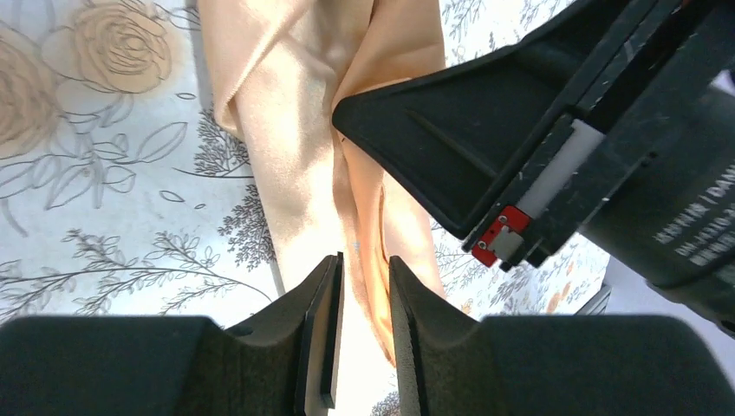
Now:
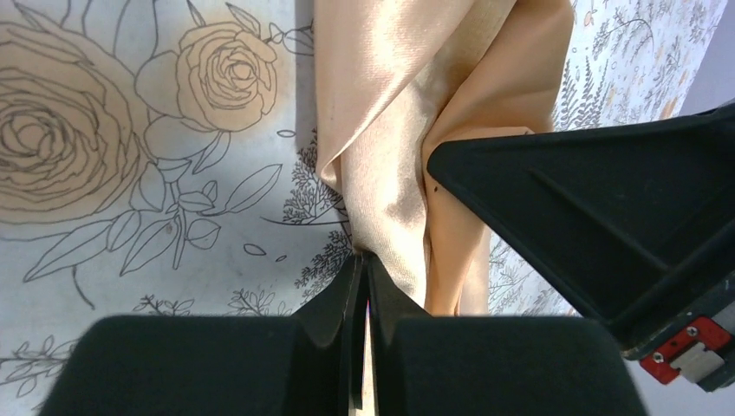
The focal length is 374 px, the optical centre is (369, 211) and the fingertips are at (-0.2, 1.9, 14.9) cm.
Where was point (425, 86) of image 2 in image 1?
[318, 49]
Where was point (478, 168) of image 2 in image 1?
[367, 117]
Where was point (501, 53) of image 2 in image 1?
[382, 16]
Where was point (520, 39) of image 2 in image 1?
[395, 2]
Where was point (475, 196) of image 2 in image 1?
[368, 140]
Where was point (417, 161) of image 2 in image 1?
[325, 119]
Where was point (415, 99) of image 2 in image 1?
[305, 58]
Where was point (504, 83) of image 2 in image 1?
[390, 42]
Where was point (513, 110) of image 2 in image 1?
[405, 65]
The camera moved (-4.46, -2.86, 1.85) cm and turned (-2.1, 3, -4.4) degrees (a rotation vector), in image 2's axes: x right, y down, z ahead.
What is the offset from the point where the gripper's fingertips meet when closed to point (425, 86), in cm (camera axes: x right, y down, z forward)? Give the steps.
Same point in image 1: (318, 49)
Lens distortion: small
With the camera's turn undone = (318, 49) rotated by (2.1, -3, 4.4) degrees = (310, 27)
Disparity in x = 310 − 425 = -115 px
Pixels from centre = 310 − 369 = -59 px
Depth = (focal length × move right − pixels from centre × move ahead) ÷ disparity = (374 × (-4.46) − (-59) × 1.85) ÷ (-115) = (-1668.04 − (-109.15)) ÷ (-115) = -1558.89 ÷ (-115) = 13.6 cm
Right of the camera = (x − centre x) × depth ÷ focal length = (425 − 369) × 13.6 ÷ 374 = 2.0 cm
Down from the camera = (y − centre y) × depth ÷ focal length = (86 − 211) × 13.6 ÷ 374 = -4.5 cm
From the fingertips = (right, down, depth) − fingertips = (2.0, -4.5, 13.6) − (-0.2, 1.9, 14.9) = (2.2, -6.4, -1.3) cm
Is that point where the fingertips would close? no
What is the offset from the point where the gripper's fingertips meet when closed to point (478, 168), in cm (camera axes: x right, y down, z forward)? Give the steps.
Same point in image 1: (367, 117)
Lens distortion: small
With the camera's turn undone = (367, 117) rotated by (2.1, -3, 4.4) degrees = (355, 102)
Disparity in x = 355 − 478 = -123 px
Pixels from centre = 355 − 369 = -14 px
Depth = (focal length × move right − pixels from centre × move ahead) ÷ disparity = (374 × (-4.46) − (-14) × 1.85) ÷ (-123) = (-1668.04 − (-25.9)) ÷ (-123) = -1642.14 ÷ (-123) = 13.4 cm
Right of the camera = (x − centre x) × depth ÷ focal length = (478 − 369) × 13.4 ÷ 374 = 3.9 cm
Down from the camera = (y − centre y) × depth ÷ focal length = (168 − 211) × 13.4 ÷ 374 = -1.5 cm
From the fingertips = (right, down, depth) − fingertips = (3.9, -1.5, 13.4) − (-0.2, 1.9, 14.9) = (4.1, -3.4, -1.5) cm
Is that point where the fingertips would close? no
